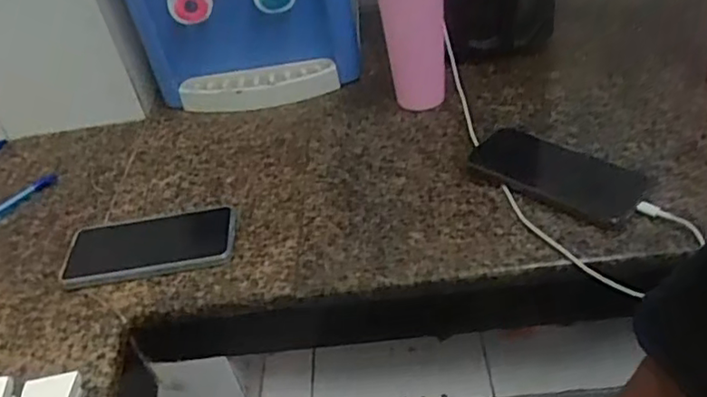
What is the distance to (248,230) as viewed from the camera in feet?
2.117

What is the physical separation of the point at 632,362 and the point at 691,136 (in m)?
0.242

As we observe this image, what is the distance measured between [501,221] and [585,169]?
112 mm

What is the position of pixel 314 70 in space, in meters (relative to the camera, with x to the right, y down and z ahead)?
(-0.050, -0.165, 0.821)

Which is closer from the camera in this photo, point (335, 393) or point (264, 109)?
point (335, 393)

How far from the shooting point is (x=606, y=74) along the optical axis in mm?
770

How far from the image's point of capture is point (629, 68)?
77.0cm

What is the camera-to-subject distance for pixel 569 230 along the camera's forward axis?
0.576m

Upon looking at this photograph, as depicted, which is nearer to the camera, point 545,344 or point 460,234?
point 460,234

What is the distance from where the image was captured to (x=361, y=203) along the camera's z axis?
2.142 ft

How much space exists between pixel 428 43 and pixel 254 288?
0.345 metres

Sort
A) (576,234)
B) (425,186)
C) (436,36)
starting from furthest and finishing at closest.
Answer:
(436,36) → (425,186) → (576,234)

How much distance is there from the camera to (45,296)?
2.033ft

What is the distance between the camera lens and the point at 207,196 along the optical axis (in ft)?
2.316

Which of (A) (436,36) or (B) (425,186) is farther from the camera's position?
(A) (436,36)

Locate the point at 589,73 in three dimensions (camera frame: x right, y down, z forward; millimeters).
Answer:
(286, -151, 774)

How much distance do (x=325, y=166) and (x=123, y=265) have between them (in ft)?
0.772

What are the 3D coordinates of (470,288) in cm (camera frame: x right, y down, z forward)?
(10.4, 8.0, 56.4)

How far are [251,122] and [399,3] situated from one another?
0.246 m

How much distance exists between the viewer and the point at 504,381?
0.699 metres

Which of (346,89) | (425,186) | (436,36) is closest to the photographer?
(425,186)

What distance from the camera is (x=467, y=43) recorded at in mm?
769

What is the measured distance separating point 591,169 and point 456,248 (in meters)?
0.170
